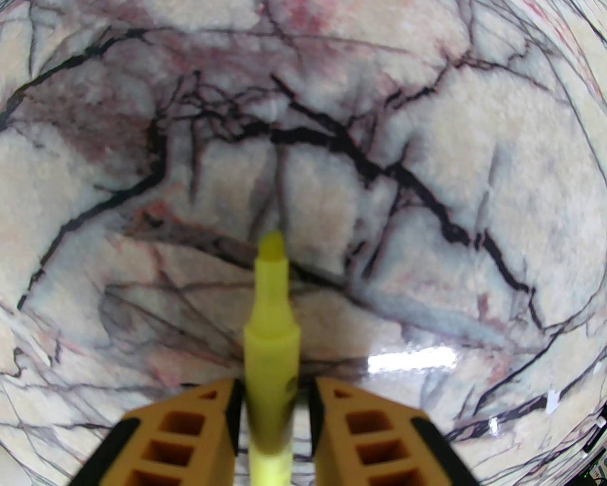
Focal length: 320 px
[request] Depth estimate for the spot at pixel (66, 135), please.
(1) 0.079 m
(2) 0.256 m
(3) 0.142 m
(4) 0.458 m
[reply] (1)
[request] So how far is the spot at pixel (323, 98) from the spot at pixel (267, 68)?
[reply] 0.017 m
[request] what is distance of the spot at pixel (282, 97) to the camera
(1) 0.018 m
(2) 0.159 m
(3) 0.038 m
(4) 0.078 m
[reply] (4)
[request] I need the actual distance from the spot at pixel (299, 417) to the spot at pixel (282, 97), not the on-screen one.
(1) 0.100 m
(2) 0.170 m
[reply] (1)
[request] In this picture, how far from the camera is the spot at pixel (531, 266)?
(1) 0.020 m
(2) 0.041 m
(3) 0.172 m
(4) 0.084 m
[reply] (4)
[request] dist the spot at pixel (66, 135) to the spot at pixel (80, 128)?
[reply] 0.006 m
